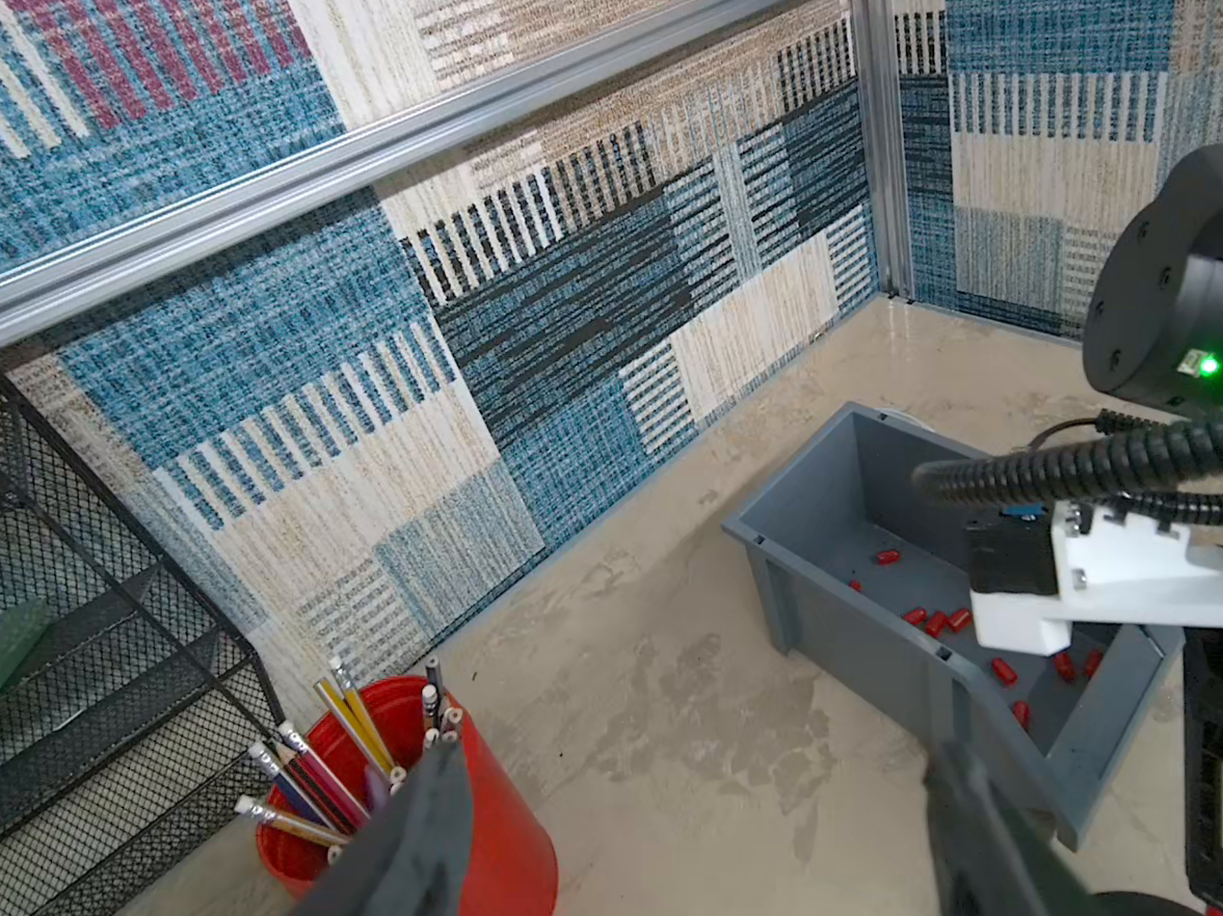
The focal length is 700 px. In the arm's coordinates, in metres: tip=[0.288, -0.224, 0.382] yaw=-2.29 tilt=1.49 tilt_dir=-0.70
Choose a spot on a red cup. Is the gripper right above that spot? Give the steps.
Red cup: at (511, 871)
Spot straight below the gripper: below the picture
Gap right in the picture ≈ -0.182 m
Gap up in the picture ≈ 0.141 m
Picture right, in the arm's axes = (cos(yaw), sin(yaw)) = (cos(-2.29), sin(-2.29)) = (-0.659, -0.752)
Picture up, in the arm's axes = (-sin(yaw), cos(yaw)) = (0.752, -0.659)
Move = gap right * picture right + gap up * picture up = -0.182 * (-0.659, -0.752) + 0.141 * (0.752, -0.659) = (0.226, 0.044) m
New position = tip + move = (0.288, -0.224) + (0.226, 0.044) = (0.514, -0.180) m
Distance to move = sqrt(0.226^2 + 0.044^2) = 0.230 m
Lined up (within 0.02 m)? 0.230 >= 0.02, so no
